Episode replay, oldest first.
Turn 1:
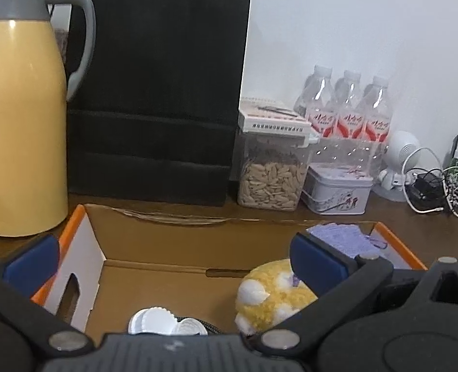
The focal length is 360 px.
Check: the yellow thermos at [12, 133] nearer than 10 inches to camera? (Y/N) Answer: N
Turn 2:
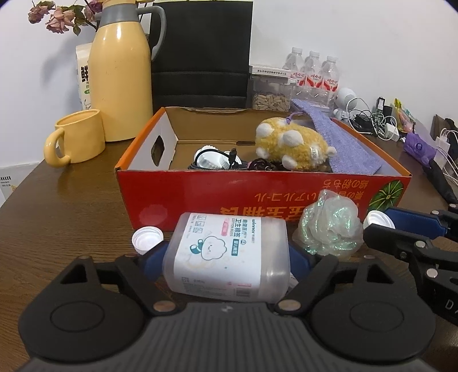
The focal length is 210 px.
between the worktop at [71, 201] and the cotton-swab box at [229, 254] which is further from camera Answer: The worktop
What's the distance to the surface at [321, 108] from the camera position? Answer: 20.6 inches
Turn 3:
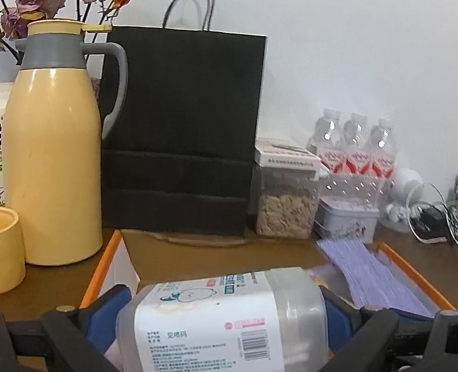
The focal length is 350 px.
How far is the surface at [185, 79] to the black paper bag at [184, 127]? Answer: 2.9 inches
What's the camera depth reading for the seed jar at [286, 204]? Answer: 22.3 inches
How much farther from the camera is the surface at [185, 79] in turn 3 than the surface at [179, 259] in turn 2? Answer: 15.4 inches
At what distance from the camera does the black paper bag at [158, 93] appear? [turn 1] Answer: 19.2 inches
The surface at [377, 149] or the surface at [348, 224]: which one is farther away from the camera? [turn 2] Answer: The surface at [377, 149]
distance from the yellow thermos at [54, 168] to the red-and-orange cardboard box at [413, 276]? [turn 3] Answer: 17.0 inches
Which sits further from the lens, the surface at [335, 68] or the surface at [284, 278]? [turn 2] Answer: The surface at [335, 68]
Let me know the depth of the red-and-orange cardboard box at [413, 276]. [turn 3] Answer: 13.3 inches
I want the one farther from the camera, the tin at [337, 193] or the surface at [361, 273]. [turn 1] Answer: The tin at [337, 193]
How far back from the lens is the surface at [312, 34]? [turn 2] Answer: 19.9 inches
